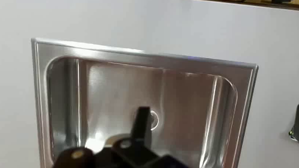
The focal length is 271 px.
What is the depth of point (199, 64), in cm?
55.9
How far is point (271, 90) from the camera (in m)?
0.564
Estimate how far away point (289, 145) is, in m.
0.601
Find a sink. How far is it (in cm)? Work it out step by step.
Location: (140, 59)
Edges: (36, 108), (245, 130)
Size in the image = √((245 - 36)² + (130 - 108)²) = 210 px
True size ≈ 47.9 cm
Distance from the camera = focal length × true size / size in the image = 271 × 47.9 / 210 = 61.8 cm
